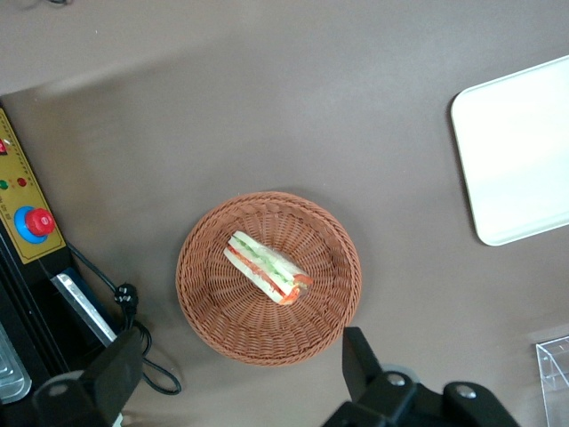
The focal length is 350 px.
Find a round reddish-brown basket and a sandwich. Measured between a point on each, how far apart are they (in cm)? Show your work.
Round reddish-brown basket: pixel (213, 312), depth ≈ 57.6 cm
Sandwich: pixel (265, 266), depth ≈ 50.7 cm
Difference in the image plane ≈ 12.6 cm
Depth difference = 57.6 − 50.7 = 6.9 cm
Straight-line distance = √(difference in the image plane² + depth difference²) = √(12.6² + 6.9²) = 14.4 cm
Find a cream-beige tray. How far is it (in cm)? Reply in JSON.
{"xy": [520, 151], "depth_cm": 55.5}
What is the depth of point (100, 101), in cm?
53.4
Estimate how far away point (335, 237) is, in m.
0.537
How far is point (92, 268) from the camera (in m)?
0.561
